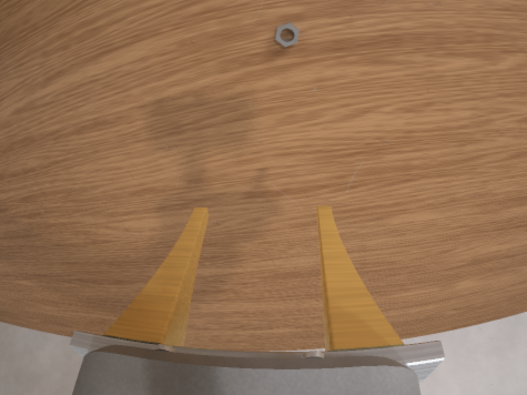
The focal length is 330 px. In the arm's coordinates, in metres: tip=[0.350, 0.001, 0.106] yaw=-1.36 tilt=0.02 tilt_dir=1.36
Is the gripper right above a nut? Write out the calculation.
Nut: at (285, 41)
Going straight down, the gripper lands at: (279, 79)
Error right in the picture ~ 0.006 m
Error up in the picture ~ 0.033 m
Picture right, in the arm's axes = (cos(yaw), sin(yaw)) = (cos(-1.36), sin(-1.36)) = (0.209, -0.978)
Picture up, in the arm's axes = (-sin(yaw), cos(yaw)) = (0.978, 0.209)
Move = error right * picture right + error up * picture up = 0.006 * (0.209, -0.978) + 0.033 * (0.978, 0.209) = (0.034, 0.001) m
New position = tip + move = (0.350, 0.001) + (0.034, 0.001) = (0.384, 0.002) m
Distance to move = sqrt(0.034**2 + 0.001**2) = 0.034 m
Lined up (within 0.02 m)? 0.034 >= 0.02, so no
